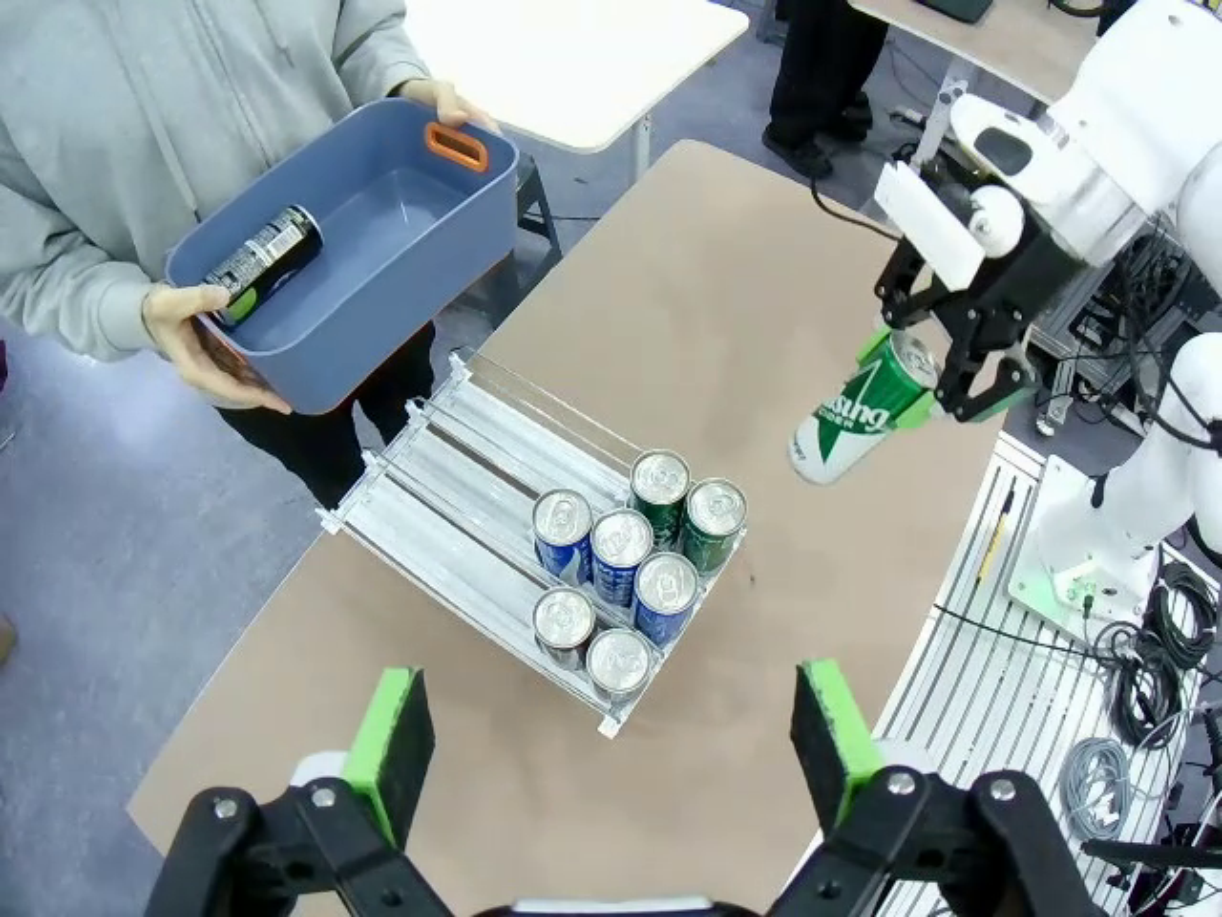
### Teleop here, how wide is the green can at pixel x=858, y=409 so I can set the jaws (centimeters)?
Approximately 4.6 cm

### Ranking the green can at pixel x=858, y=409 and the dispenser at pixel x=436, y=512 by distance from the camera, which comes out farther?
The dispenser

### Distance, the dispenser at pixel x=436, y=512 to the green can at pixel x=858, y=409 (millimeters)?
Approximately 444 mm

